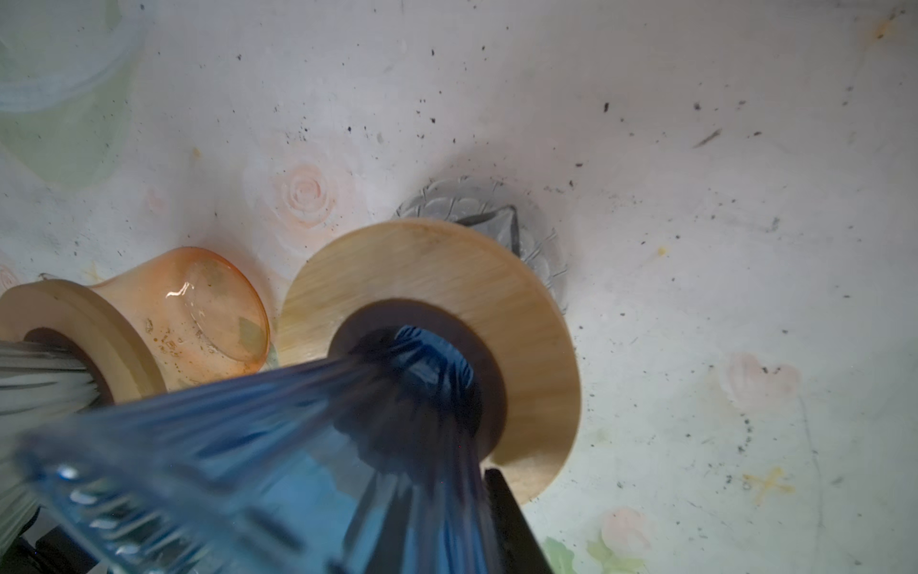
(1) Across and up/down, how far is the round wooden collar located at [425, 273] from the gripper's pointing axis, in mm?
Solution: 5 to the left; 55 up
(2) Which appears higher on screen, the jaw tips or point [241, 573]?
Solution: the jaw tips
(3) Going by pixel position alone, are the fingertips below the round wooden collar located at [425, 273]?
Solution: yes
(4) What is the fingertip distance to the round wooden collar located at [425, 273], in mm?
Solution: 59
